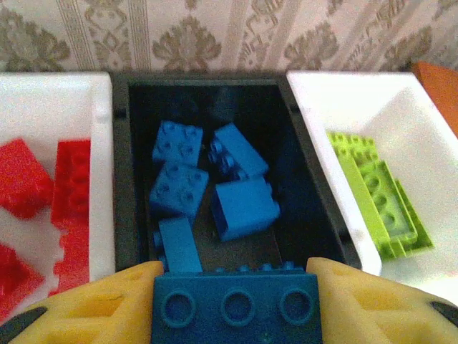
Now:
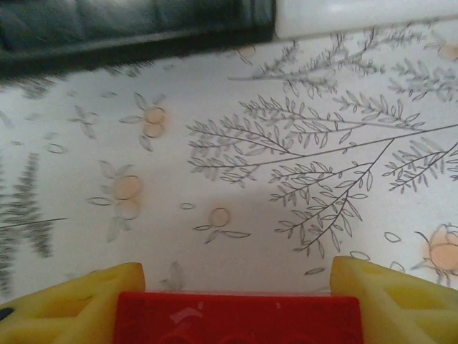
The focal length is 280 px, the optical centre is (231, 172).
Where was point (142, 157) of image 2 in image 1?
out of view
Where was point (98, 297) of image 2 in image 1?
on the gripper
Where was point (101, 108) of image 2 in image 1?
out of view
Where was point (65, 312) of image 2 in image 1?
on the gripper
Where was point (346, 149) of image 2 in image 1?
out of view
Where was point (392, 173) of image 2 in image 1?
out of view
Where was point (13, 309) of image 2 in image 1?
on the gripper
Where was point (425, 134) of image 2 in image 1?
out of view
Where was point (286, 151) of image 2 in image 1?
out of view
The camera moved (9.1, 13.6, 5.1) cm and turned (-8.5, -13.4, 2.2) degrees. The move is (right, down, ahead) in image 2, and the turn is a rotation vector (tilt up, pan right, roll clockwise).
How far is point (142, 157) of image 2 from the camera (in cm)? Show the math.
Match in image 1: out of view, so can't triangulate
Estimated depth: about 12.7 cm
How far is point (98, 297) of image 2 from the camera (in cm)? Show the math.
Match in image 1: it moves with the camera, so can't triangulate
Estimated depth: about 6.8 cm
